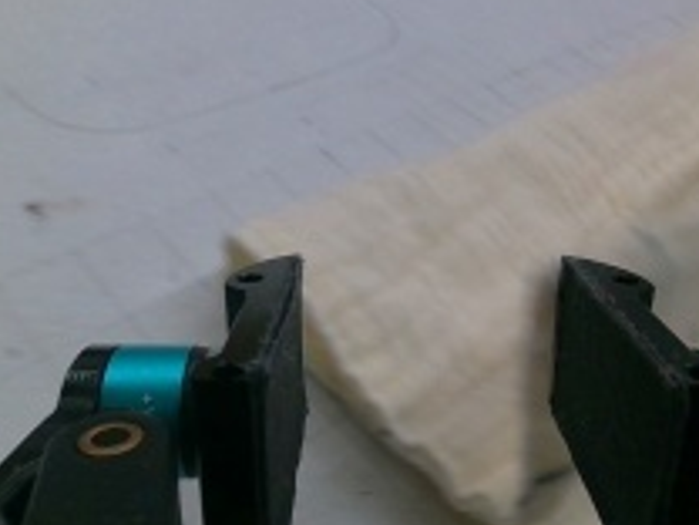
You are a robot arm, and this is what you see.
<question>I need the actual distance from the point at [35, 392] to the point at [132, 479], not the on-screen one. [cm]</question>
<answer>That's roughly 10cm.</answer>
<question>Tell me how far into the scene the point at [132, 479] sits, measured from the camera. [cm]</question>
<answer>It's 6cm away.</answer>
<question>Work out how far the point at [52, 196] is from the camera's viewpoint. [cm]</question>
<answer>19cm from the camera.</answer>
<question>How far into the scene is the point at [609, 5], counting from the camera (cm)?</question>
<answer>The depth is 34cm.</answer>
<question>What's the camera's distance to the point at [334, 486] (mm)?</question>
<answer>Close to 143mm.</answer>
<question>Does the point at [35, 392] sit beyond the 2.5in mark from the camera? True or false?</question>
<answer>true</answer>
